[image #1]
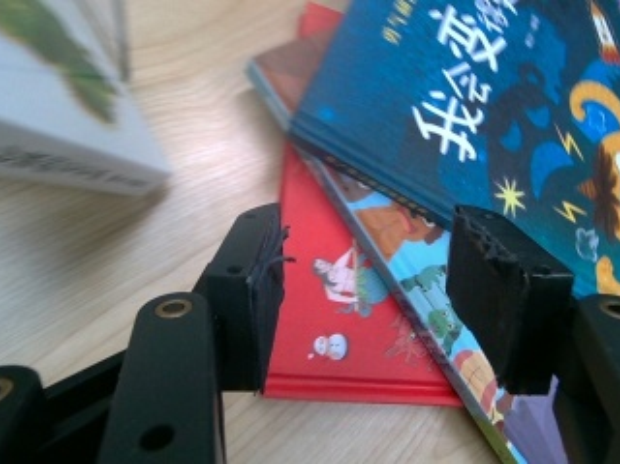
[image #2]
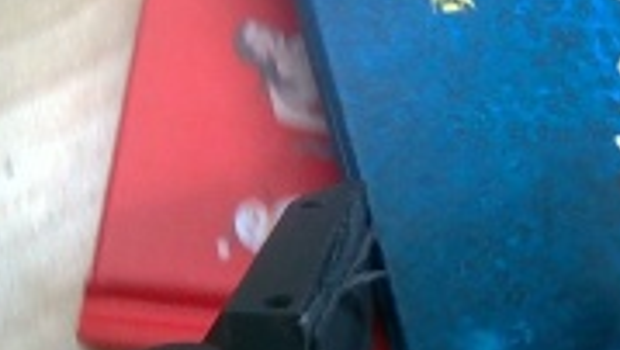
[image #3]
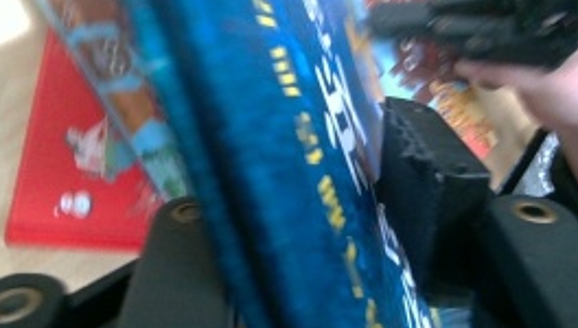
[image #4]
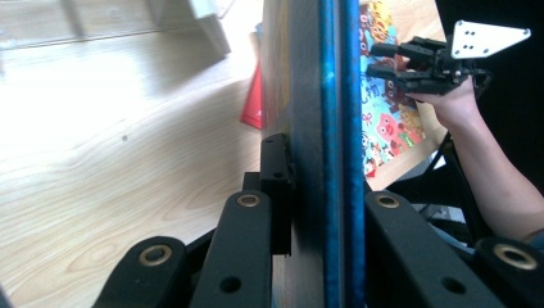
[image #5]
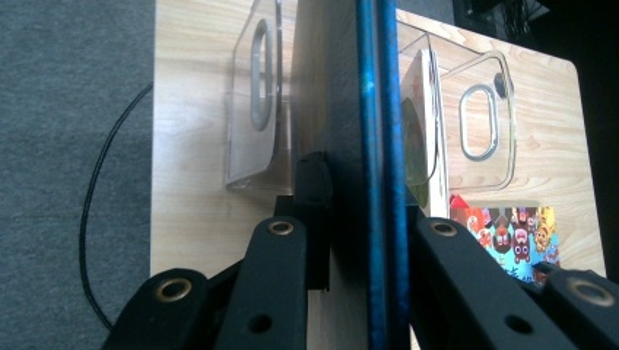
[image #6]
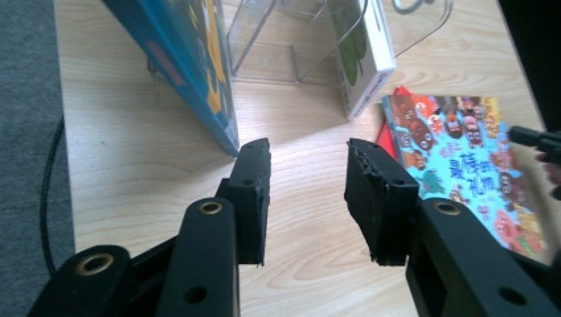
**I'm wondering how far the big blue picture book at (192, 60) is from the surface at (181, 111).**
approximately 0.161 metres

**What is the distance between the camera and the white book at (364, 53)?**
approximately 0.249 metres

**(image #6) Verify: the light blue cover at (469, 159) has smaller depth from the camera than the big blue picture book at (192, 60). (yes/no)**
no

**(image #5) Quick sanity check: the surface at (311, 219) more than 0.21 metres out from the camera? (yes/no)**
no

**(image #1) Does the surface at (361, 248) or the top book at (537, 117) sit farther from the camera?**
the top book at (537, 117)

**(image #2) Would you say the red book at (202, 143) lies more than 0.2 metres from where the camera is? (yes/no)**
no

